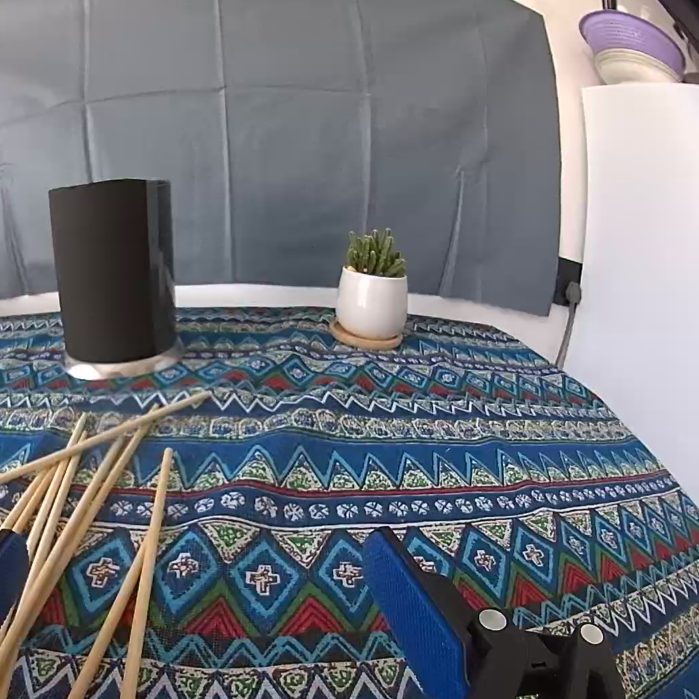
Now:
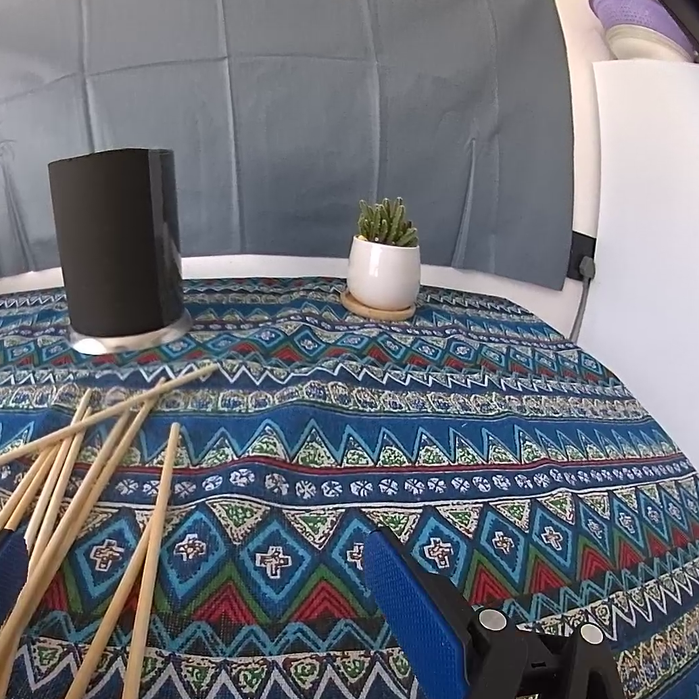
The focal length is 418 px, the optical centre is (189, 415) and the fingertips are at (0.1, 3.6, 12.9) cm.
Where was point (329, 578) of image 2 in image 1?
[316, 595]
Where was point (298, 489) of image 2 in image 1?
[286, 512]
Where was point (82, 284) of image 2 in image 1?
[78, 310]
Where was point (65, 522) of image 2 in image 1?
[63, 539]
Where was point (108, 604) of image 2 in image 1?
[104, 617]
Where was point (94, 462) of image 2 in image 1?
[90, 484]
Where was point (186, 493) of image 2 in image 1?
[179, 514]
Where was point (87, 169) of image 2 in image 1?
[86, 198]
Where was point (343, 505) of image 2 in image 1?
[329, 527]
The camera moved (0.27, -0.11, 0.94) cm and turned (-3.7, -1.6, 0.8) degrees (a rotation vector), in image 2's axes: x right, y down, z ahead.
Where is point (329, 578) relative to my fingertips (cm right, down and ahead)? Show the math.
Match in image 1: (316, 595)
Lens distortion: too large to triangulate
Estimated depth ≈ 15.0 cm
Right of the camera ≈ 5.6 cm
Down from the camera ≈ 6.5 cm
Offset = (right, down, depth) − fingertips = (5.6, 6.5, 15.0) − (0.1, 3.6, 12.9) = (5.5, 2.9, 2.1) cm
Between the fingers? no
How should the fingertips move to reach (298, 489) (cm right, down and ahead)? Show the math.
Match in image 1: (286, 512)
Lens distortion: small
With the camera's turn undone = (286, 512) rotated by (3.7, 1.6, -0.8) degrees = (298, 483)
Parallax in y = 483 − 489 = -6 px, too small to triangulate
Estimated depth ≈ 19.4 cm
Right of the camera ≈ 5.2 cm
Down from the camera ≈ 3.6 cm
Offset = (right, down, depth) − fingertips = (5.2, 3.6, 19.4) − (0.1, 3.6, 12.9) = (5.1, 0.0, 6.5) cm
Between the fingers? no
